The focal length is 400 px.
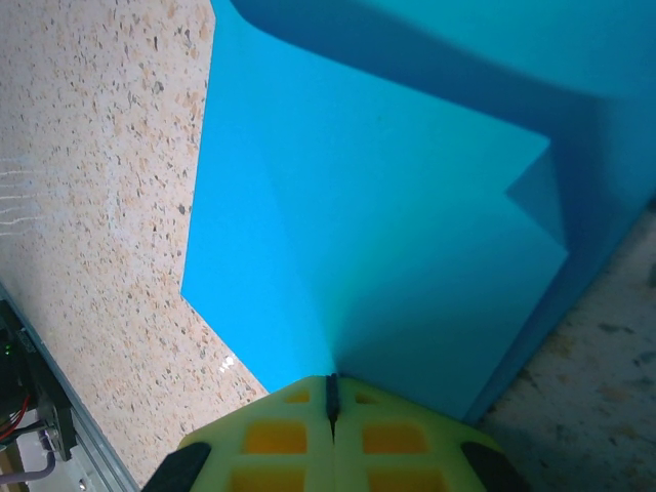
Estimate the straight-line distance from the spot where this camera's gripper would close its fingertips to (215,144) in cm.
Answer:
7.1

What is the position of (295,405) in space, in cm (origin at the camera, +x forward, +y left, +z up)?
(7.5, 0.6, -2.9)

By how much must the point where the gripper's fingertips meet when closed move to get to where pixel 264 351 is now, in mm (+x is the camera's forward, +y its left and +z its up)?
(18, 19, 7)

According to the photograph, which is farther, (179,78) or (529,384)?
(179,78)

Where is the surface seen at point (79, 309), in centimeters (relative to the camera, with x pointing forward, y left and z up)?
(23.6, 14.8, -3.5)

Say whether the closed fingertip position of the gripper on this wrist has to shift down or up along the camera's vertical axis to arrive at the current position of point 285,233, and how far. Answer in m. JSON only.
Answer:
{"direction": "up", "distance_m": 0.038}

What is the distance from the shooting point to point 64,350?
288mm

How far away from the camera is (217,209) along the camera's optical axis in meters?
0.11

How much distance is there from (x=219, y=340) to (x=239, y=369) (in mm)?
12

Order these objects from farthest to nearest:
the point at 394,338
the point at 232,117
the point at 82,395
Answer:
the point at 82,395 > the point at 232,117 > the point at 394,338

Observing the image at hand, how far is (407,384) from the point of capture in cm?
7.7

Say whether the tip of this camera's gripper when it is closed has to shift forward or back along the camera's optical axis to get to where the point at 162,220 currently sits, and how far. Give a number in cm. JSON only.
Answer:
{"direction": "forward", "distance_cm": 4.4}

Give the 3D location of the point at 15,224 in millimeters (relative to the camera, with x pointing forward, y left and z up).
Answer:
(308, 243, 20)

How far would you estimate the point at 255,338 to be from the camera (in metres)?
0.11

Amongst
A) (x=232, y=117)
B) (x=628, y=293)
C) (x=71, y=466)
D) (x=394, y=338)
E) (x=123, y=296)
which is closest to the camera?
(x=628, y=293)

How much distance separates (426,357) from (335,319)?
2.2 centimetres

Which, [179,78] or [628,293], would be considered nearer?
[628,293]

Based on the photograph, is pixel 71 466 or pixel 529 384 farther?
pixel 71 466

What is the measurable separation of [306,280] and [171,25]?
3.14 inches

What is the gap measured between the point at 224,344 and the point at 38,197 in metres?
0.20

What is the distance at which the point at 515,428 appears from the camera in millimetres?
67

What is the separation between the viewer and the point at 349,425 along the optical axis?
0.218 ft

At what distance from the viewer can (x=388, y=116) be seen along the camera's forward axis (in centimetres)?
6.5

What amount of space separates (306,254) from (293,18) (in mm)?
46

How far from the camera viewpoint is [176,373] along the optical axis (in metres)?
0.16

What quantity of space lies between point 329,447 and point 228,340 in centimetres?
7.1

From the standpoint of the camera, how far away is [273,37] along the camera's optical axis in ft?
0.26
